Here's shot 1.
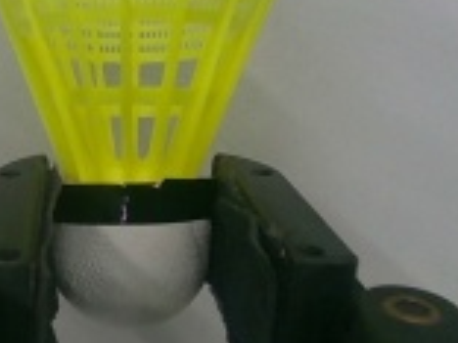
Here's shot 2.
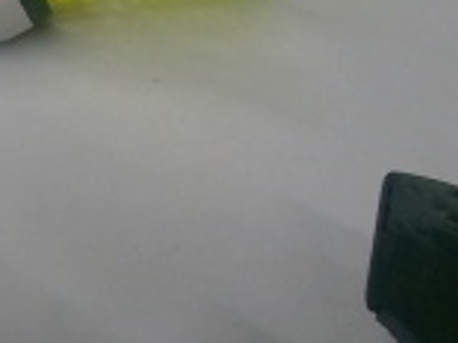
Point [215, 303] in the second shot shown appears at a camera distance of 125mm.
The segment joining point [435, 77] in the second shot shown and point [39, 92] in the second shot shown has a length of 96mm.
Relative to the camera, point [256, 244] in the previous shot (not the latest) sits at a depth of 80mm.
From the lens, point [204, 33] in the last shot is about 170mm away.
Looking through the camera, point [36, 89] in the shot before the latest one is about 78mm away.
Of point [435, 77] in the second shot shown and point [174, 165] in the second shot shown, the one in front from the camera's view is point [174, 165] in the second shot shown.
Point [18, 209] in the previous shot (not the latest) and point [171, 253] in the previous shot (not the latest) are 21mm apart.
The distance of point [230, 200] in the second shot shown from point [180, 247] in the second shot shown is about 16mm.
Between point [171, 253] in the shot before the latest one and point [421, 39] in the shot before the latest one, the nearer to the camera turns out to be point [171, 253] in the shot before the latest one.
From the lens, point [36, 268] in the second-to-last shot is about 68mm away.
